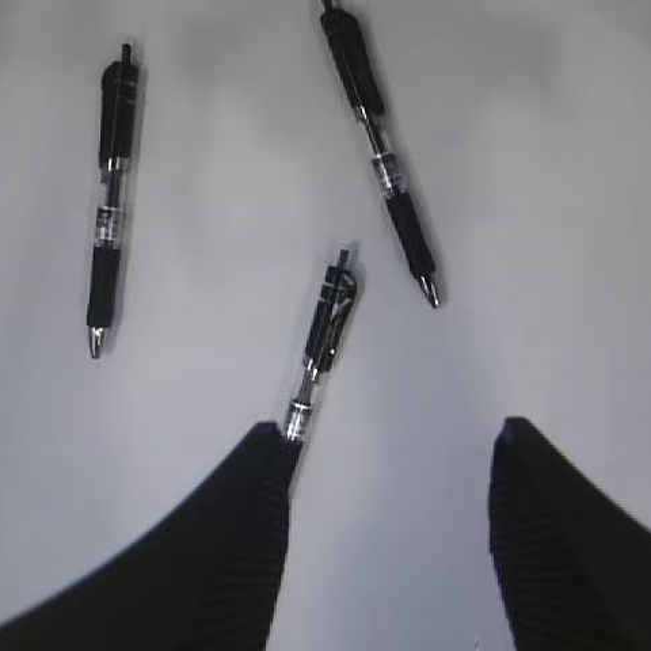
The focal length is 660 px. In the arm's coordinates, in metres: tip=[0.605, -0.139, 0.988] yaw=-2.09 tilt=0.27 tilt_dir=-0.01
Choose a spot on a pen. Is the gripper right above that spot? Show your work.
Pen: at (121, 75)
Going straight down, the gripper lands at: (431, 279)
Gap right in the picture ≈ -0.144 m
Gap up in the picture ≈ 0.091 m
Picture right, in the arm's axes = (cos(yaw), sin(yaw)) = (cos(-2.09), sin(-2.09)) = (-0.496, -0.868)
Picture up, in the arm's axes = (-sin(yaw), cos(yaw)) = (0.868, -0.496)
Move = gap right * picture right + gap up * picture up = -0.144 * (-0.496, -0.868) + 0.091 * (0.868, -0.496) = (0.150, 0.080) m
Target = tip + move = (0.605, -0.139) + (0.150, 0.080) = (0.755, -0.059) m
Distance to move = sqrt(0.150^2 + 0.080^2) = 0.170 m
Lined up (within 0.02 m)? 0.170 >= 0.02, so no
